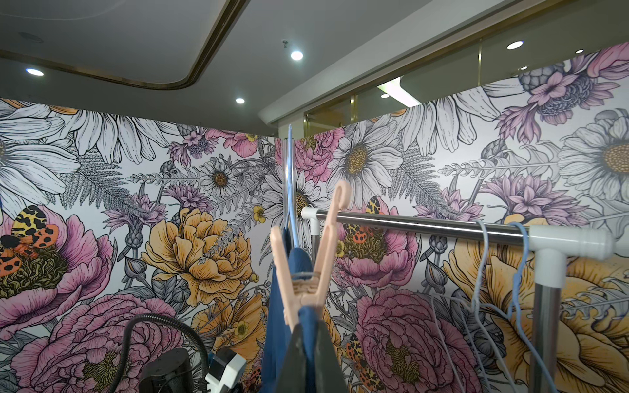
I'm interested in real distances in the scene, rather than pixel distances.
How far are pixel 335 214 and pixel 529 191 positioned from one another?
49.6 centimetres

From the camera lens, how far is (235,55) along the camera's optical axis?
79.80 inches

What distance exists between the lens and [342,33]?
1838 millimetres

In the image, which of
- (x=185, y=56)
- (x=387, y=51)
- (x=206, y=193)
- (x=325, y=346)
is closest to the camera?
(x=325, y=346)

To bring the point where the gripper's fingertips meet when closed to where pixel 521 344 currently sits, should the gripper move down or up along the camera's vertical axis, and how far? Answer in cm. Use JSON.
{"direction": "down", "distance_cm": 19.6}

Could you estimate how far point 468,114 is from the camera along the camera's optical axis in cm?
46.7

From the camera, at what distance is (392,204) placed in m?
0.603

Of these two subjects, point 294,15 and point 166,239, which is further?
point 294,15

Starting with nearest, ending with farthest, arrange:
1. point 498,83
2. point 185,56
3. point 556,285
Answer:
point 556,285 → point 498,83 → point 185,56

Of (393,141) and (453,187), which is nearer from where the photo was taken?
(453,187)

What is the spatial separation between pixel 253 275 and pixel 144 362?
0.375 m

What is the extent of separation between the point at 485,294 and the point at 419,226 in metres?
0.280

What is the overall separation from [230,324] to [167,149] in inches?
23.17

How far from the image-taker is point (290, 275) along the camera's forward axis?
0.312 ft

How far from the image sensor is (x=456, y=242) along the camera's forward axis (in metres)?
0.496

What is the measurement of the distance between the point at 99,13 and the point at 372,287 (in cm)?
239.3

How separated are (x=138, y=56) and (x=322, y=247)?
9.020 feet

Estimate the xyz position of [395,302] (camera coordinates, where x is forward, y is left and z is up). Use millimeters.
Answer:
(610, -239, -250)

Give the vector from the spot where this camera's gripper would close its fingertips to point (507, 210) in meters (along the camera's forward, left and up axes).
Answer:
(0.333, -0.387, 0.043)

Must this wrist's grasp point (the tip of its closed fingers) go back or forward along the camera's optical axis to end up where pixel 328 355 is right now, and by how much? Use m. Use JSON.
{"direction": "back", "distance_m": 0.023}

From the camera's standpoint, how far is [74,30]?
5.475ft

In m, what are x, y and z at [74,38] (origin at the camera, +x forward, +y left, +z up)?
(1.744, 1.857, 1.235)

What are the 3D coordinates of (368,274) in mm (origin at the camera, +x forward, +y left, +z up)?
(673, -182, -196)

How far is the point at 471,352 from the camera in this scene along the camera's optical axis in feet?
1.571

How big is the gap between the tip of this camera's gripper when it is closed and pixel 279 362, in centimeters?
3.0

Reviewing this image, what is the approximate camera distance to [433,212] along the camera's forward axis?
52.8 cm
